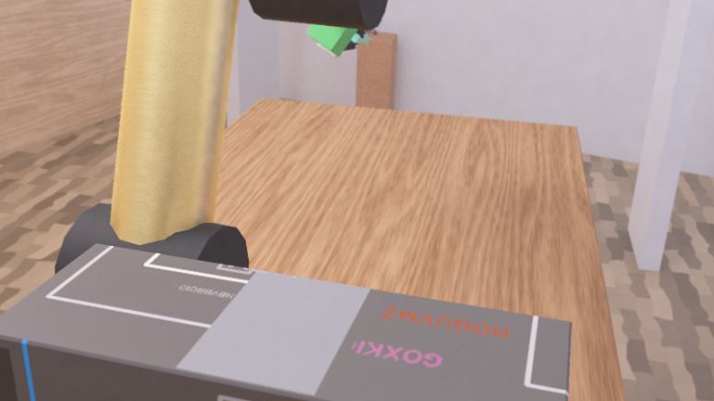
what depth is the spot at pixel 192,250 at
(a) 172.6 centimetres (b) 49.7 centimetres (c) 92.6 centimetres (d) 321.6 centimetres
(b)
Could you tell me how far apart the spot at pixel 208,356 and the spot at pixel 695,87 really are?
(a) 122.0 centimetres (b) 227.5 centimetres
(b)
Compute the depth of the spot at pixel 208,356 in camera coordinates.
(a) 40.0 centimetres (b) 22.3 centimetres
(b)
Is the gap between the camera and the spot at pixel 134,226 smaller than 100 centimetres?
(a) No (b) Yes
(b)
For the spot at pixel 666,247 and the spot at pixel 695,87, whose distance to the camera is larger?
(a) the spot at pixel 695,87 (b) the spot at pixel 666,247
(b)
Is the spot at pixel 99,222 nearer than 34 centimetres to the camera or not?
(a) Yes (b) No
(b)
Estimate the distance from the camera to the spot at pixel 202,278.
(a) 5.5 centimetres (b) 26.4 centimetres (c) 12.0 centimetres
(b)
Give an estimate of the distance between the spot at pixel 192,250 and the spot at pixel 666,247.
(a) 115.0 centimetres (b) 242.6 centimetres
(b)
